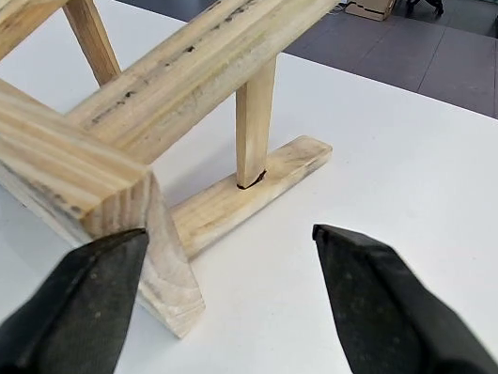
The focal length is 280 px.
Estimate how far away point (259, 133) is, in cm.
22.1
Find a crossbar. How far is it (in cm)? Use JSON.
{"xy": [215, 55], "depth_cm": 13.7}
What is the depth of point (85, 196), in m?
0.088
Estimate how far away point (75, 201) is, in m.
0.087
